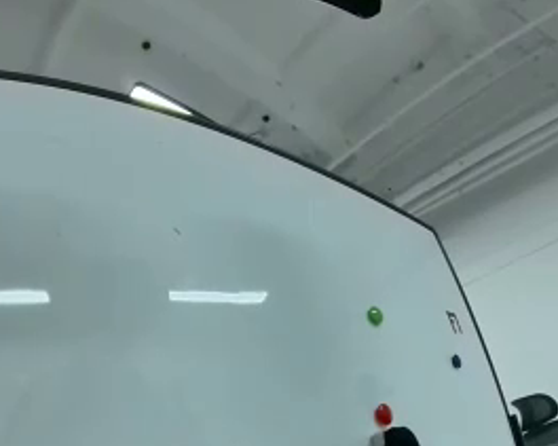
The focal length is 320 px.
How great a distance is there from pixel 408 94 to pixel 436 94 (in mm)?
403

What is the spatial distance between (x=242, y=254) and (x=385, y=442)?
29.3 centimetres

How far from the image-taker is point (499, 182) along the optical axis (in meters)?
2.458

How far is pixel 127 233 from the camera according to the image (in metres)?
0.331

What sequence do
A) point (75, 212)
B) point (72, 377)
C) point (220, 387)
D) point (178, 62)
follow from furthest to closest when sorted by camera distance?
point (178, 62) → point (75, 212) → point (220, 387) → point (72, 377)

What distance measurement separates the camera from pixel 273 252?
17.48 inches

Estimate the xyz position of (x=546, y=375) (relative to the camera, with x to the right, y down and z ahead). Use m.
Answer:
(1.870, 0.875, 1.662)

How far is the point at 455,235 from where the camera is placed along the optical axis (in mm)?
2568

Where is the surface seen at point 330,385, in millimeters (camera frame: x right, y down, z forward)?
(66, 191, 345)

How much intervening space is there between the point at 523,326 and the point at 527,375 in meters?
0.349

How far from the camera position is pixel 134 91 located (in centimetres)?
158.8

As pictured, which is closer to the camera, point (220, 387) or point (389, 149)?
point (220, 387)

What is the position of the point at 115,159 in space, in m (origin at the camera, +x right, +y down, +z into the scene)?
(-0.205, -0.090, 0.397)

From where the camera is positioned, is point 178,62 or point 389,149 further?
point 389,149

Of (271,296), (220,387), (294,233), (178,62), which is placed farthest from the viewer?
(178,62)

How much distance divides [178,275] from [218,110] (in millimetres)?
2535

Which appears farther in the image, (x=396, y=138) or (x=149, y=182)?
(x=396, y=138)

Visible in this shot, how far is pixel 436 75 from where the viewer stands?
2730 mm

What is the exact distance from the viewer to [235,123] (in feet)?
9.010

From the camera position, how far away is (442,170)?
2329 millimetres

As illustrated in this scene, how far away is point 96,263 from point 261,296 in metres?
0.189

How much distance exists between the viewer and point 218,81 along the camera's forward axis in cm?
248.3

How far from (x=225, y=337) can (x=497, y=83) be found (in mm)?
2984
